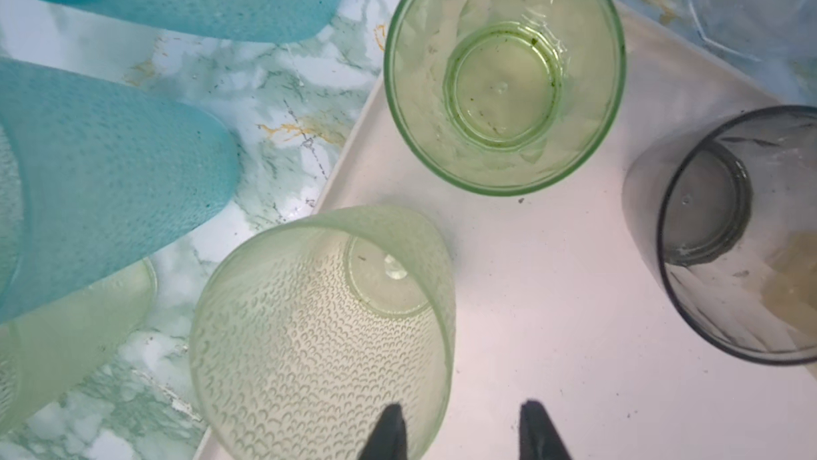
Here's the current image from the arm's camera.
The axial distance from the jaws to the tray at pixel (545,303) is 4.2 inches.
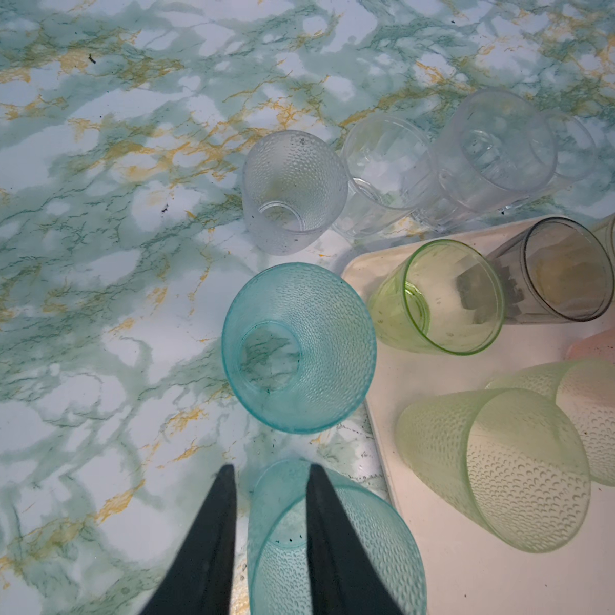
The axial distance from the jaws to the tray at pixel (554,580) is 3.2 inches.
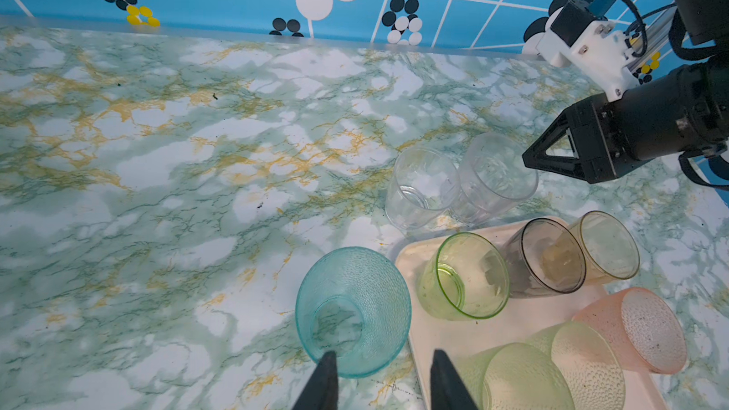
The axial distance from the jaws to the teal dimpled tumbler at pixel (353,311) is 6.6 inches.
